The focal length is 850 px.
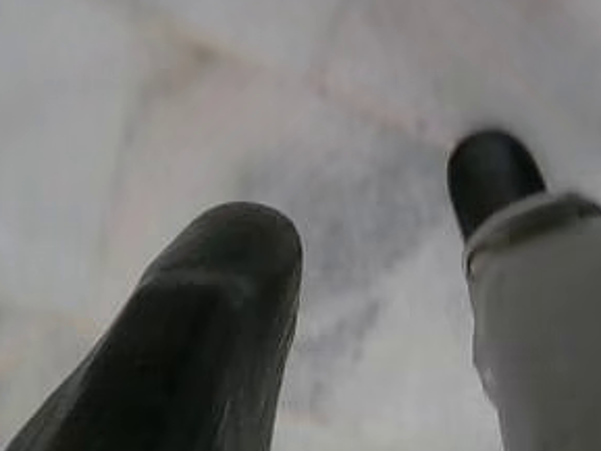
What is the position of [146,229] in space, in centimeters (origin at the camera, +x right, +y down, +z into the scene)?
(-11.6, 0.2, 69.0)

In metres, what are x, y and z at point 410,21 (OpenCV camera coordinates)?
(0.081, -0.149, 0.611)

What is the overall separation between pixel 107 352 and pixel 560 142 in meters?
0.579

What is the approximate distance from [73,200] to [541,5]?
15.33 inches

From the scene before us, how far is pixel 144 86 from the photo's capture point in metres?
0.664

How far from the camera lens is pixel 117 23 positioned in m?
0.657

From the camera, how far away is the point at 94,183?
69.1cm

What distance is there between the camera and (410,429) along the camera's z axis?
680 millimetres

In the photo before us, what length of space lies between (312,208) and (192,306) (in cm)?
58.2

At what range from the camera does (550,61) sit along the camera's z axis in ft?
1.956

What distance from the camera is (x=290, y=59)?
63.5 cm

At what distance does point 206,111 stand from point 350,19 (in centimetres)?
13.0

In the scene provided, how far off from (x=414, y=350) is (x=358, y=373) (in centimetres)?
4.9

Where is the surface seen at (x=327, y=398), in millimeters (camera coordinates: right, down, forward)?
(23, 137, 688)

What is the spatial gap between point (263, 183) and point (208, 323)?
589 mm

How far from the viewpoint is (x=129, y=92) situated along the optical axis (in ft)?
2.190

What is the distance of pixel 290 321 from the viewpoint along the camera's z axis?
0.329 ft

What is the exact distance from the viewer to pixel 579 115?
1.971 feet
